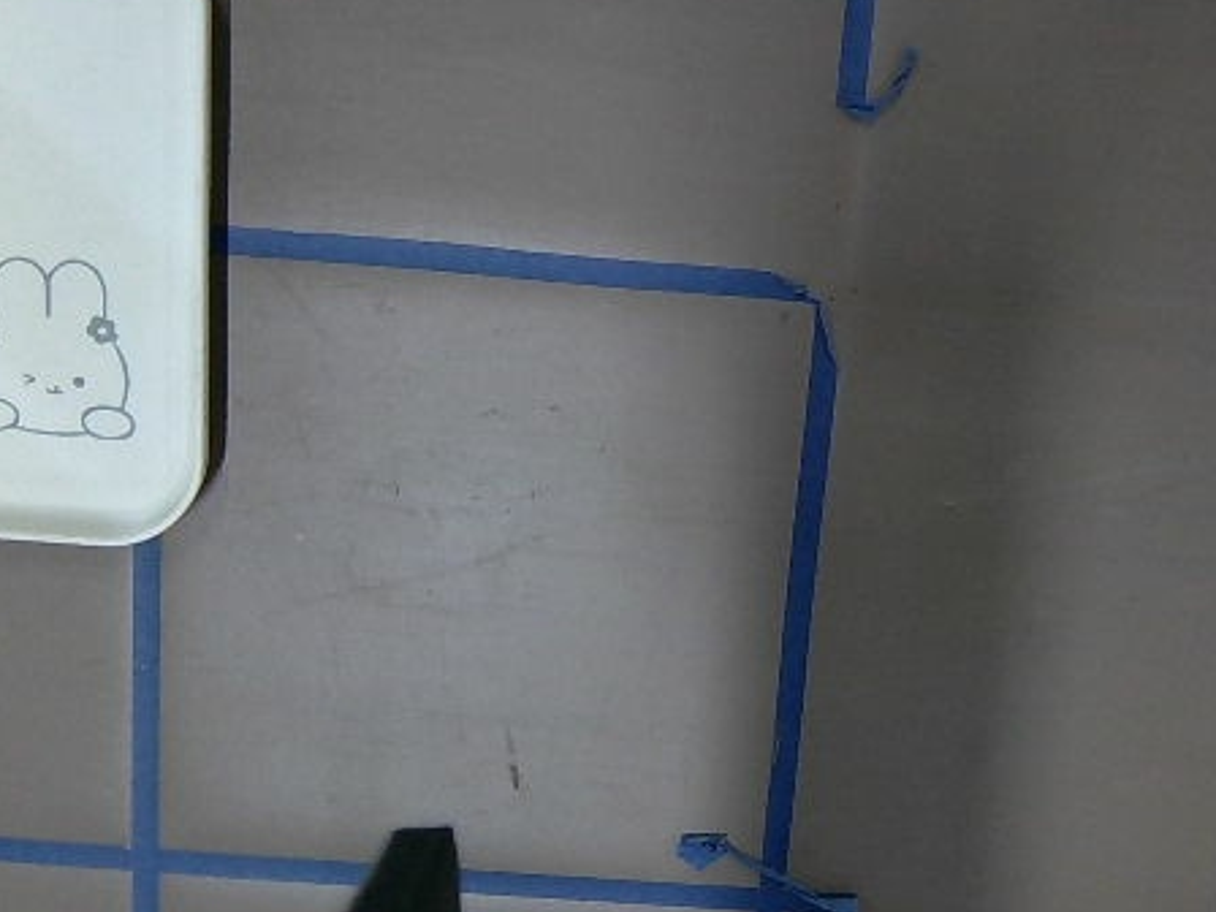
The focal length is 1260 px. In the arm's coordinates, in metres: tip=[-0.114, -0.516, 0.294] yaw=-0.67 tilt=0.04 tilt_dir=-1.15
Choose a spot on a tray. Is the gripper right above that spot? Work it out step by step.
Tray: pixel (47, 14)
Spot straight below the gripper: (766, 448)
Error right in the picture ≈ -0.240 m
Error up in the picture ≈ 0.157 m
Picture right, in the arm's axes = (cos(yaw), sin(yaw)) = (cos(-0.67), sin(-0.67)) = (0.784, -0.621)
Picture up, in the arm's axes = (-sin(yaw), cos(yaw)) = (0.621, 0.784)
Move = error right * picture right + error up * picture up = -0.240 * (0.784, -0.621) + 0.157 * (0.621, 0.784) = (-0.091, 0.272) m
Target = tip + move = (-0.114, -0.516) + (-0.091, 0.272) = (-0.205, -0.244) m
Length of the move = sqrt((-0.091)^2 + 0.272^2) = 0.287 m
Lined up (within 0.02 m)? 0.287 >= 0.02, so no
